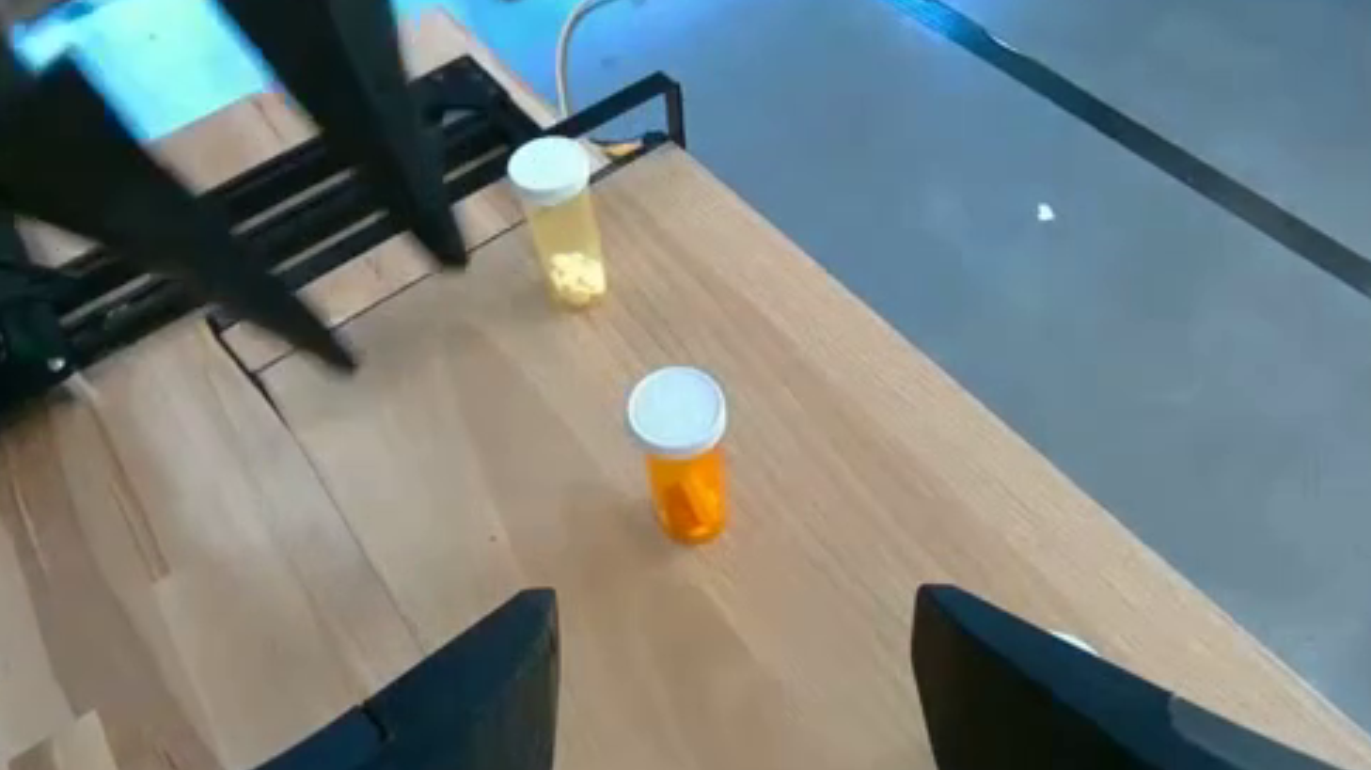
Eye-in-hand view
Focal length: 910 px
**Give an estimate of the overall length of the yellow bottle. (Unit: centimeters)**
6

**the depth at the yellow bottle? (Unit: centimeters)**
31

